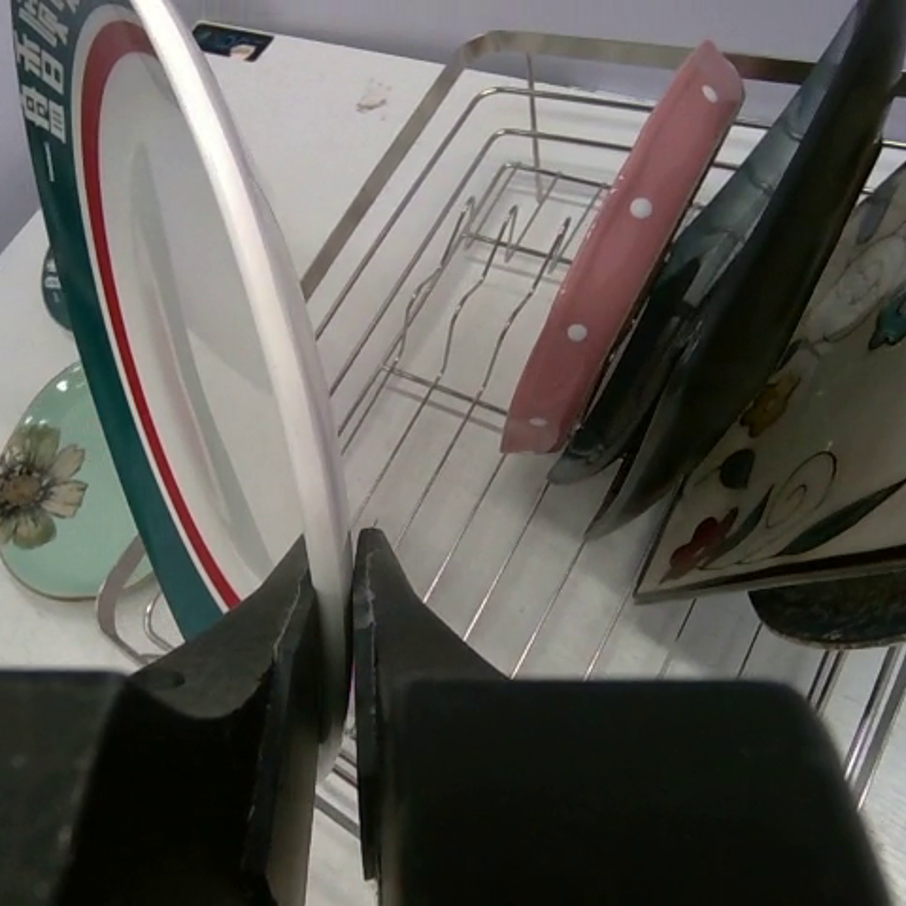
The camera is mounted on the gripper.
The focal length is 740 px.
1. When the pink plate at column 637, row 221 is dragged toward the photo's centre, which side of it leads, left or right?
(A) left
(B) right
A
2. If the arm reached for the image centre instead of the white teal-rimmed plate at column 180, row 284, which way would it need to shift to reach the white teal-rimmed plate at column 180, row 284, right or left?
(A) right
(B) left
B
